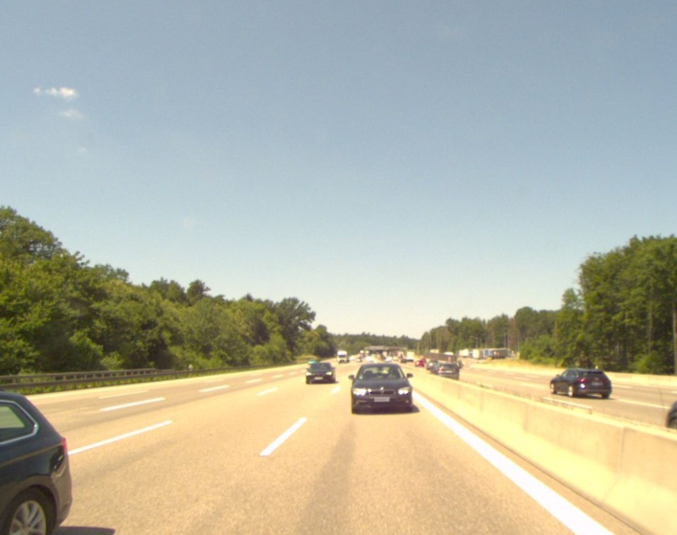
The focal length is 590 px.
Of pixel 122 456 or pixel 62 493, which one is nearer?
pixel 62 493

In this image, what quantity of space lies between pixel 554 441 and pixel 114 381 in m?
42.2

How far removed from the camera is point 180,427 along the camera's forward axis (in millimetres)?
14746

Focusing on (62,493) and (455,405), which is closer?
(62,493)

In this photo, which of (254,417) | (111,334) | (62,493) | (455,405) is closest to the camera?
(62,493)

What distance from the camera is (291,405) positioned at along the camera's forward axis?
2075 cm

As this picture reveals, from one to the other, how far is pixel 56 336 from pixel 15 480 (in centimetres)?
4695

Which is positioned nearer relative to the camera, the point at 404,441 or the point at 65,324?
the point at 404,441

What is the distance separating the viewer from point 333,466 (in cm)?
888

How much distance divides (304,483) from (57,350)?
46.3 metres

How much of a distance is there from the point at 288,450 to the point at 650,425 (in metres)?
11.3

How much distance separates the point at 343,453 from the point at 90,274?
2161 inches

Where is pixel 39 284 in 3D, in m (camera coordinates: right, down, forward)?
(-24.54, 1.77, 50.21)

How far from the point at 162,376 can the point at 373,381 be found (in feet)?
129

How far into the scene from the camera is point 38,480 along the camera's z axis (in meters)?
4.52

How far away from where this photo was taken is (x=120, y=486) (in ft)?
25.4

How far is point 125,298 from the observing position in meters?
69.1

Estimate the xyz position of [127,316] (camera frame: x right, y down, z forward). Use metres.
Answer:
(-20.49, 5.10, 58.39)

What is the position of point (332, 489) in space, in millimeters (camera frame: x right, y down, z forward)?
(-80, 2873, 7212)

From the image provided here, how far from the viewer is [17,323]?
148ft

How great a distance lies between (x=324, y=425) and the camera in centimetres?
1440

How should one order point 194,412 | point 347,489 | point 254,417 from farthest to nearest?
1. point 194,412
2. point 254,417
3. point 347,489

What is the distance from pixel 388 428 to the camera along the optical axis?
1336cm
